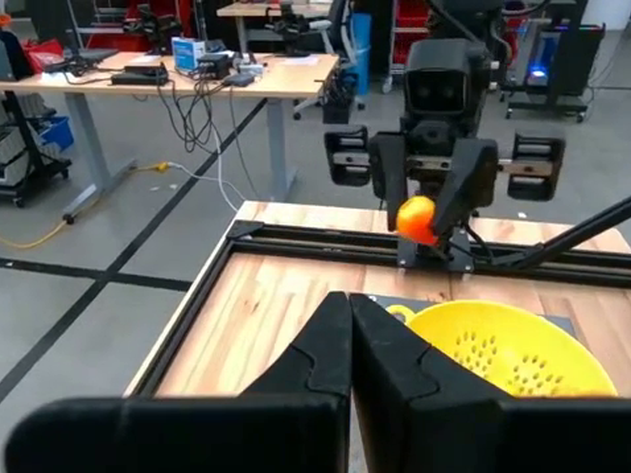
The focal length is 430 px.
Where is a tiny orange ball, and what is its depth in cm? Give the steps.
Position in the image: (416, 213)
Edges: (416, 196), (416, 242)
Size in pixels = 242 − 196 = 46 px
Real size ≈ 3.2 cm
Distance from the camera = focal length × real size ÷ size in pixels = 430 × 3.2 ÷ 46 = 29.9 cm
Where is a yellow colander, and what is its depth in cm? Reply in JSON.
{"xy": [504, 342], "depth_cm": 35.6}
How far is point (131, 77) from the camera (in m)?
2.010
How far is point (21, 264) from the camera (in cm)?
216.5
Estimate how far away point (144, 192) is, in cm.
277.0
